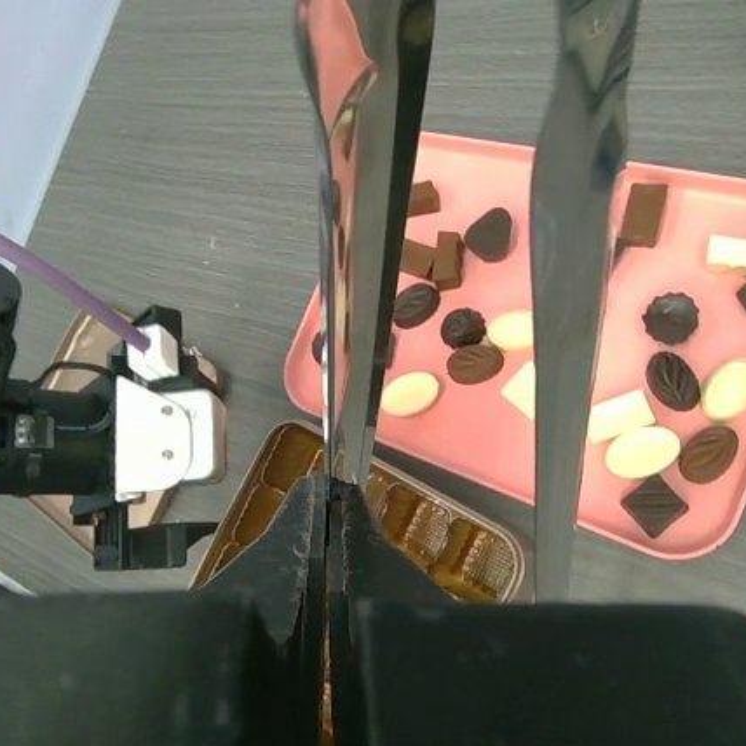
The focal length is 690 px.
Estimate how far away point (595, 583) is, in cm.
39.0
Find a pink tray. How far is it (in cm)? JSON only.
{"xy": [478, 175], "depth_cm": 47.4}
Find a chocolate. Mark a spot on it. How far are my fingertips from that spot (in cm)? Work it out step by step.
Where the fingertips would meet: at (331, 500), depth ≈ 14.9 cm
Chocolate: at (673, 382), depth ≈ 37.9 cm
Forward = object depth - fingertip depth = 37.9 - 14.9 = 23.0 cm
Right of the fingertips ≈ 18.7 cm
Down from the fingertips ≈ -3.8 cm
Straight-line distance = √(forward² + right² + down²) = √(23.0² + 18.7² + (-3.8)²) = 29.9 cm
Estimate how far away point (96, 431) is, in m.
0.354
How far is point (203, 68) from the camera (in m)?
0.629
